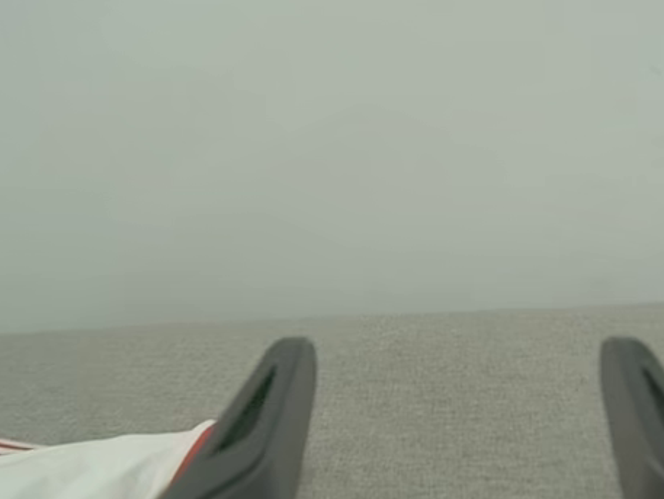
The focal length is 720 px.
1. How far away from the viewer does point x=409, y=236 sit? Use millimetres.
Roughly 637mm from the viewpoint.
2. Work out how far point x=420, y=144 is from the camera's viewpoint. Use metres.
Estimated at 0.606m.
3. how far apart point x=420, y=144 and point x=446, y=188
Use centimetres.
Around 4.3cm, point to point.
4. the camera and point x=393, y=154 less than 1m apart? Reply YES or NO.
YES
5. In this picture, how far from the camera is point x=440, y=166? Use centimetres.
Around 60.9cm.
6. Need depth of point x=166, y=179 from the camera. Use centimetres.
It's 66.6cm away.
